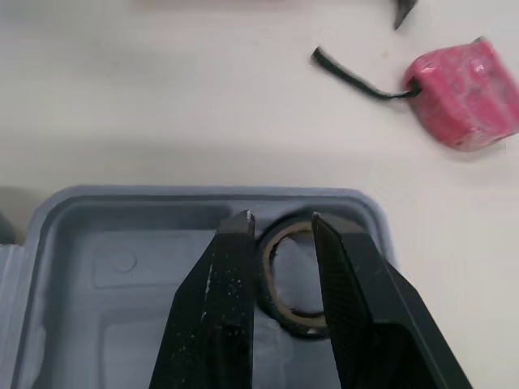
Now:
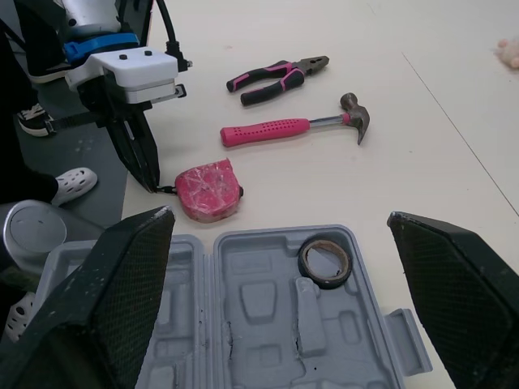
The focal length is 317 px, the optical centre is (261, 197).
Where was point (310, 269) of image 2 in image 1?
[273, 291]
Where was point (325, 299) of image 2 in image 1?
[304, 365]
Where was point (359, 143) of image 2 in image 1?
[397, 27]
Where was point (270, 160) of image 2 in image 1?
[222, 32]
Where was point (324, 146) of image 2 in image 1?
[333, 20]
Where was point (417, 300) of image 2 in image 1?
on the gripper
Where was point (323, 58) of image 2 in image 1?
out of view
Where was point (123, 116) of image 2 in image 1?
out of view
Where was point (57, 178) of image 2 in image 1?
out of view
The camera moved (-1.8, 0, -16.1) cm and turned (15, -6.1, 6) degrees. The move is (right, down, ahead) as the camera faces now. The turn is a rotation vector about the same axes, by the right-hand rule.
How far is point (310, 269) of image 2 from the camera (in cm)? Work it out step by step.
Same point in image 1: (273, 291)
Lens distortion: small
Corrected for the turn = (273, 291) rotated by (-15, 6.1, -6) degrees = (327, 389)
Parallax in y = 389 - 269 = 120 px
Pixels from centre = 389 - 197 = 192 px
Depth = (focal length · move down - pixels from centre · move ahead) / parallax = (317 · 0 - 192 · (-16.1)) / 120 = (0 - (-3091.2)) / 120 = 3091.2 / 120 = 25.8 cm
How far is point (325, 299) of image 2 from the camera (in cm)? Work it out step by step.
Same point in image 1: (304, 365)
Lens distortion: small
Corrected for the turn = (304, 365) rotated by (-15, 6.1, -6) degrees = (379, 489)
Parallax in y = 489 - 299 = 190 px
Pixels from centre = 489 - 197 = 292 px
Depth = (focal length · move down - pixels from centre · move ahead) / parallax = (317 · 0 - 292 · (-16.1)) / 190 = (0 - (-4701.2)) / 190 = 4701.2 / 190 = 24.7 cm
